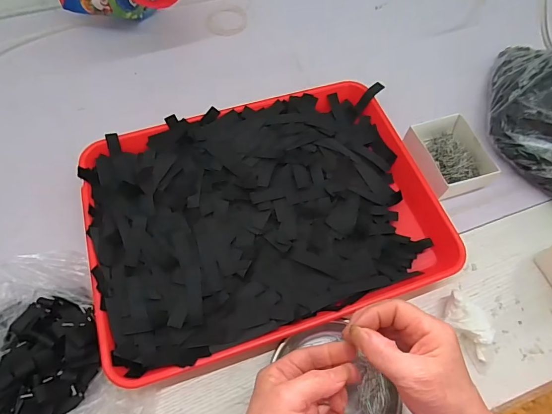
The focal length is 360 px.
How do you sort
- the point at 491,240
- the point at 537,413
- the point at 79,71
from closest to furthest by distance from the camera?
the point at 537,413
the point at 491,240
the point at 79,71

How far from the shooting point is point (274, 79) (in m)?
0.595

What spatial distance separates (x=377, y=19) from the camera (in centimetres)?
65.5

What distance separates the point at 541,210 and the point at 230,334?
0.427 meters

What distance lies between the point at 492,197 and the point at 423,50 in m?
0.309

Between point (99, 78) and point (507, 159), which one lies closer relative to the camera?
point (507, 159)

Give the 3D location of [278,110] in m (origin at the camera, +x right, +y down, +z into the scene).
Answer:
(0.003, -0.133, 0.501)

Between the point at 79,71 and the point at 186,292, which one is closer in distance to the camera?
the point at 186,292

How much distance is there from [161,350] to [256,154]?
249 millimetres

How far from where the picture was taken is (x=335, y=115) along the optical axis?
52.1 centimetres

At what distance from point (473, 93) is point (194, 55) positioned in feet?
1.503

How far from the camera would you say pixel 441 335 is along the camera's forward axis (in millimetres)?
273

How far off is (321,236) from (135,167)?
0.826 ft

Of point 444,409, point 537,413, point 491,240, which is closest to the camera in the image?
point 444,409

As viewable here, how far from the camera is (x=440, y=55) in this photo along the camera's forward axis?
631 mm

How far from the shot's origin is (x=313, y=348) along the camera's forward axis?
12.36 inches

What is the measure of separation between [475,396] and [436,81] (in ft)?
1.690

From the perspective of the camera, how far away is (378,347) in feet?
0.902

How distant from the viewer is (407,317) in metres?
0.285

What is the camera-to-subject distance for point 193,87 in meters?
0.595

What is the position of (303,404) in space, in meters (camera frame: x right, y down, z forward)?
(0.020, 0.143, 0.262)

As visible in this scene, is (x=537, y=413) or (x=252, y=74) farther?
(x=252, y=74)

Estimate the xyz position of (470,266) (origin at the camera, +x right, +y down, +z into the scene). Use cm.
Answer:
(23.6, 7.2, 43.9)
